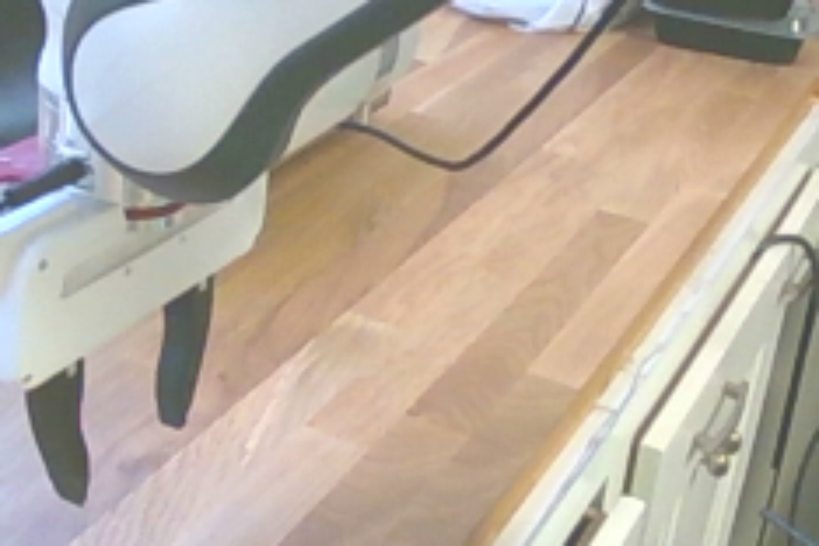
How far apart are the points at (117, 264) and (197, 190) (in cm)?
16.3
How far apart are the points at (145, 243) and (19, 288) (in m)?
0.089
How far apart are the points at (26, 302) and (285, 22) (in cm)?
21.0
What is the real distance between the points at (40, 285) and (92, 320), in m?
0.050
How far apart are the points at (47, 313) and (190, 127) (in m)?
0.172
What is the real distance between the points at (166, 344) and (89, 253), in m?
0.133
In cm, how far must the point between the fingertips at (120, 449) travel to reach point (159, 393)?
4.2
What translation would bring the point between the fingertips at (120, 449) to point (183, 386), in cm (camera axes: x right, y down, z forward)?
3.1, -3.2, 1.9
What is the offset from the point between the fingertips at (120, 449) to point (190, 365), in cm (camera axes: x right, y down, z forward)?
3.5, -4.4, 1.7
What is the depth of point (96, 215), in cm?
63.5
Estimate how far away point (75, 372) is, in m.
0.669
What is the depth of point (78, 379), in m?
0.673
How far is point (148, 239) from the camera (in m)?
0.683
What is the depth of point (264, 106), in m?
0.494
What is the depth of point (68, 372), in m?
0.664
